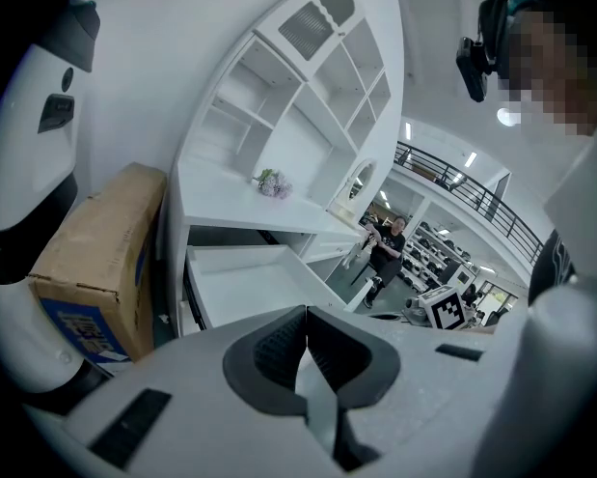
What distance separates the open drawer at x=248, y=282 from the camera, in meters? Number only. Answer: 0.400
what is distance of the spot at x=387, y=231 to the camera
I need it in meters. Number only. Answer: 1.937
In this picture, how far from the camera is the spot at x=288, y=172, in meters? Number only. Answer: 0.984
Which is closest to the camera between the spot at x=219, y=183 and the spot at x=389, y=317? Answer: spot at x=389, y=317
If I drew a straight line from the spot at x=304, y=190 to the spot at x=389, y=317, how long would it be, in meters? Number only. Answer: 1.132
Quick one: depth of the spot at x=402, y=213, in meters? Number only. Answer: 3.951
